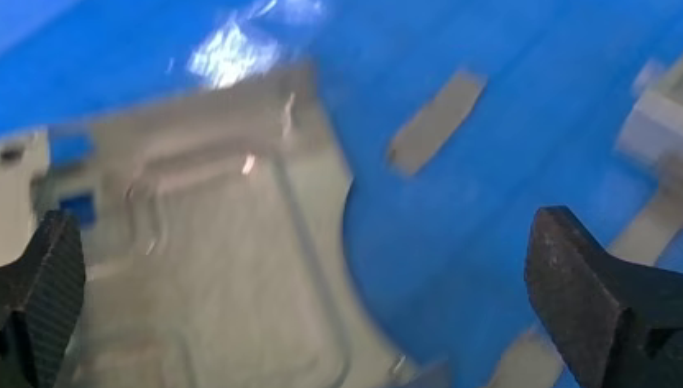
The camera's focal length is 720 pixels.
Camera distance of the spot at pixel (381, 160)?
0.321 m
Calculate the distance from the spot at pixel (381, 160) to the spot at pixel (404, 240).
0.042 m
distance from camera to the spot at pixel (32, 56)?
0.368 m
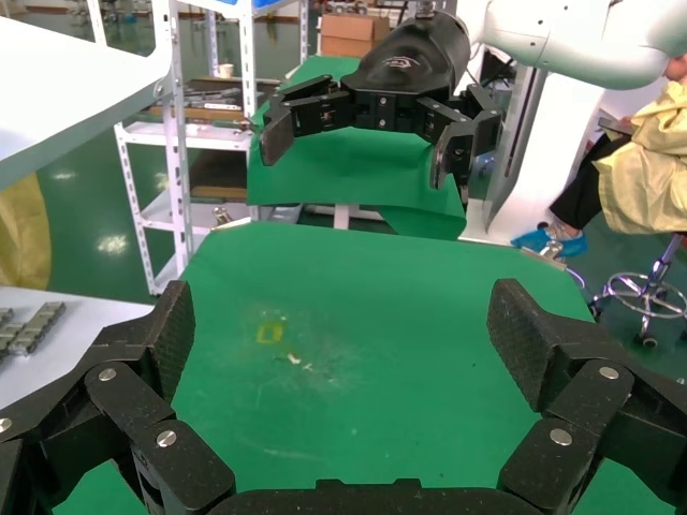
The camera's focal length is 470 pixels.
Camera distance of the spot at pixel (34, 436)?
0.089 m
Calculate the distance from the spot at pixel (570, 134) to the spot at pixel (549, 279).
1.096 m
distance from camera to the spot at pixel (9, 380)?
0.585 m
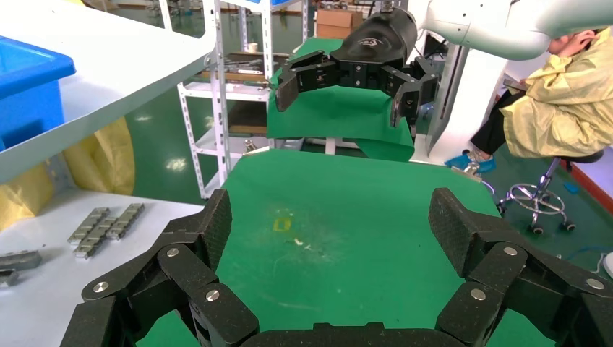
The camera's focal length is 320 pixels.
Camera distance of the spot at pixel (39, 322)?
0.501 m
Calculate the distance from the spot at pixel (434, 276) to the spot at pixel (185, 71).
0.515 m
distance from camera to the spot at pixel (167, 191)?
1.830 m
